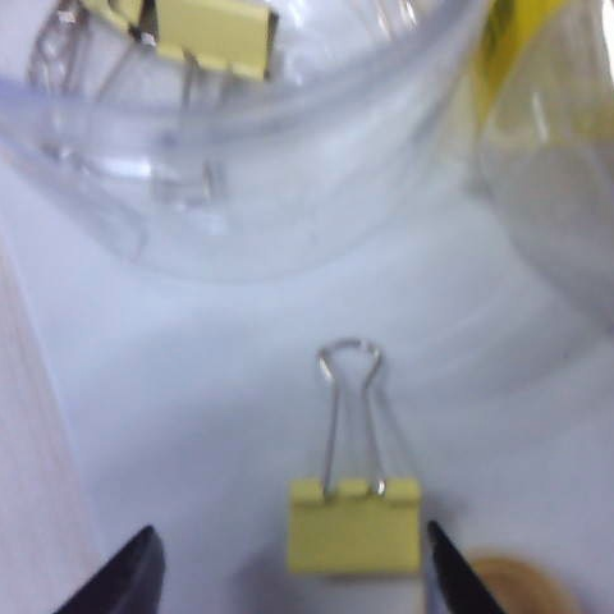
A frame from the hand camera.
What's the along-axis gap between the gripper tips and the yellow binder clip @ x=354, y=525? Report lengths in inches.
0.5 in.
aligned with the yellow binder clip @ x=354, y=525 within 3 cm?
Yes.
